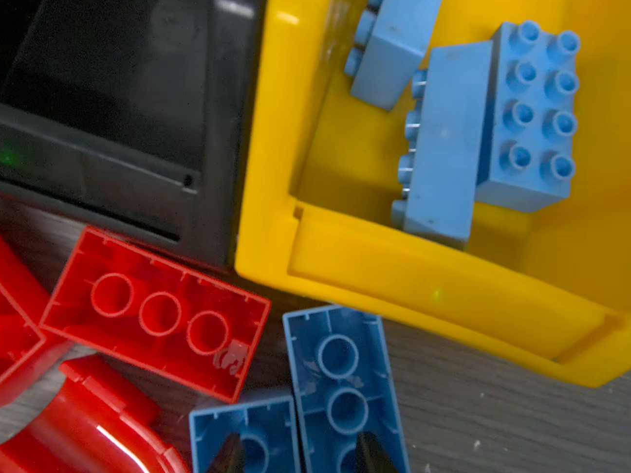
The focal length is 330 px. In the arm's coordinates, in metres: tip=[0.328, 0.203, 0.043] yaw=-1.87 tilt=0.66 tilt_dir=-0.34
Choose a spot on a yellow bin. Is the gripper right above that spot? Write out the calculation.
Yellow bin: at (412, 291)
Spot straight below the gripper: (299, 441)
Gap right in the picture ≈ 0.033 m
Gap up in the picture ≈ 0.040 m
Picture right, in the arm's axes = (cos(yaw), sin(yaw)) = (cos(-1.87), sin(-1.87)) = (-0.295, -0.956)
Picture up, in the arm's axes = (-sin(yaw), cos(yaw)) = (0.956, -0.295)
Move = gap right · picture right + gap up · picture up = 0.033 · (-0.295, -0.956) + 0.040 · (0.956, -0.295) = (0.029, -0.043) m
Target = tip + move = (0.328, 0.203) + (0.029, -0.043) = (0.357, 0.160) m
Distance to move = √(0.029² + (-0.043)²) = 0.052 m
Lined up (within 0.02 m)? 0.052 ≥ 0.02, so no
